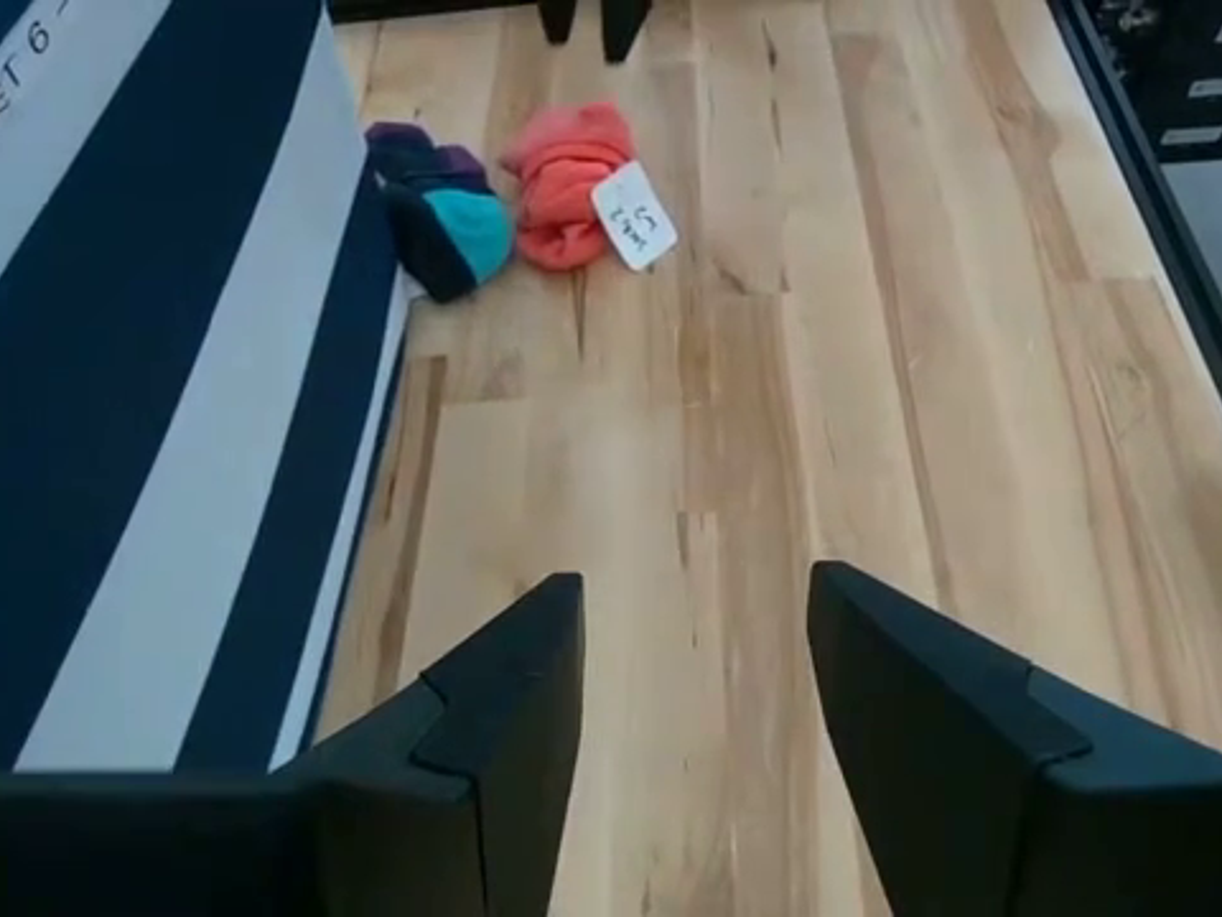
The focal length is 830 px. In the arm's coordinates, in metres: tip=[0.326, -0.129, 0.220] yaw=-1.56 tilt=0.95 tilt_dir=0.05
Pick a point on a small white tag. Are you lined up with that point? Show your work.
Small white tag: at (632, 215)
Going straight down, the gripper lands at: (695, 875)
Offset right in the picture ≈ -0.018 m
Offset up in the picture ≈ 0.314 m
Picture right, in the arm's axes = (cos(yaw), sin(yaw)) = (cos(-1.56), sin(-1.56)) = (0.011, -1.000)
Picture up, in the arm's axes = (-sin(yaw), cos(yaw)) = (1.000, 0.011)
Move = offset right × picture right + offset up × picture up = -0.018 × (0.011, -1.000) + 0.314 × (1.000, 0.011) = (0.314, 0.021) m
Goal = tip + move = (0.326, -0.129) + (0.314, 0.021) = (0.640, -0.108) m
Length of the move = √(0.314² + 0.021²) = 0.315 m
Lined up (within 0.02 m)? 0.315 ≥ 0.02, so no
